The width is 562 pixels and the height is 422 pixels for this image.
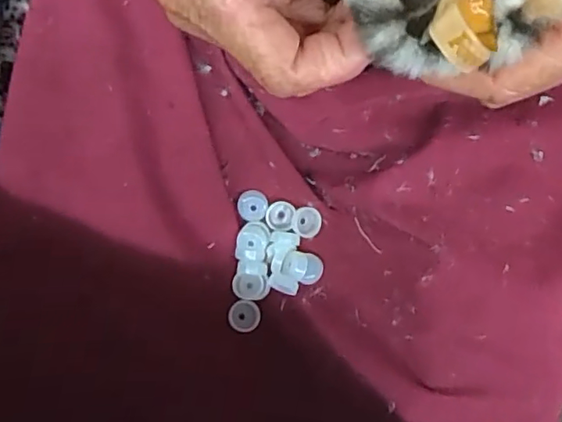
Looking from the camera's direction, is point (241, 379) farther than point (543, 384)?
Yes

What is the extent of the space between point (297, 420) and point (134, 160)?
15.0 centimetres

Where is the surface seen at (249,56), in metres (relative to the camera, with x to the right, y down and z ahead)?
(-0.010, -0.050, 0.181)

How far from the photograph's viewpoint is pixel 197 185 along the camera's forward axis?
291 mm

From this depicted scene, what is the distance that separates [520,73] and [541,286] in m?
0.099

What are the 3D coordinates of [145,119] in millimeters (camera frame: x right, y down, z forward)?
(-66, -45, 276)

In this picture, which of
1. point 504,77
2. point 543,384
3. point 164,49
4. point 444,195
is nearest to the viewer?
point 504,77

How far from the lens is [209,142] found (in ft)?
0.942

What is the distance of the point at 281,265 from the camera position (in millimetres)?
299

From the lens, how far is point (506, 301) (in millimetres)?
230

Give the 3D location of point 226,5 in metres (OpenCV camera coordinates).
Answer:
(-0.017, -0.063, 0.173)

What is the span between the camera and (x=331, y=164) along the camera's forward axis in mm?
292

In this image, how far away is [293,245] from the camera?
11.95 inches

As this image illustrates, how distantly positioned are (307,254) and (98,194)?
11.1cm

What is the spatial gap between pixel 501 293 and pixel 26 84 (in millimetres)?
238

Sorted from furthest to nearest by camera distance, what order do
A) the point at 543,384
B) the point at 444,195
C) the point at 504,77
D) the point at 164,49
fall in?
the point at 164,49 > the point at 444,195 > the point at 543,384 > the point at 504,77

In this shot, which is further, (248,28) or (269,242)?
(269,242)

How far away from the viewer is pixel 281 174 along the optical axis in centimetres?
29.7

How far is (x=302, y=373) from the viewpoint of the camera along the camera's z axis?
0.279 m

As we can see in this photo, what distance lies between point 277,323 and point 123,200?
4.01 inches

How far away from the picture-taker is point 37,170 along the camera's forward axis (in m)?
0.263

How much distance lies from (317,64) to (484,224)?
0.113 meters

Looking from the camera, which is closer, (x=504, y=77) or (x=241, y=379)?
(x=504, y=77)
